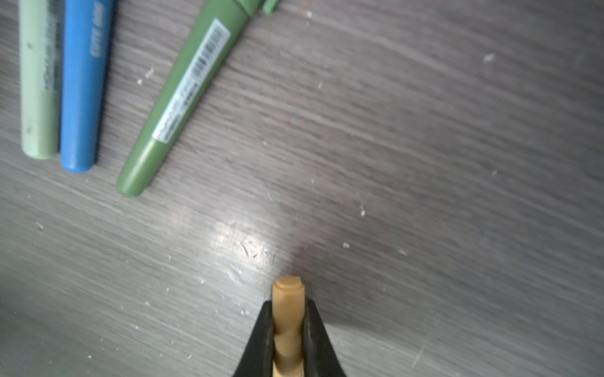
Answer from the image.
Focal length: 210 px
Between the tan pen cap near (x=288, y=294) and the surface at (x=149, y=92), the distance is 9 centimetres.
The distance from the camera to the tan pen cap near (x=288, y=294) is 8 centimetres.
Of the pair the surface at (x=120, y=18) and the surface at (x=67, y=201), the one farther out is the surface at (x=67, y=201).
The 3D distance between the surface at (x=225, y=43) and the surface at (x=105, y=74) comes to 6 centimetres.
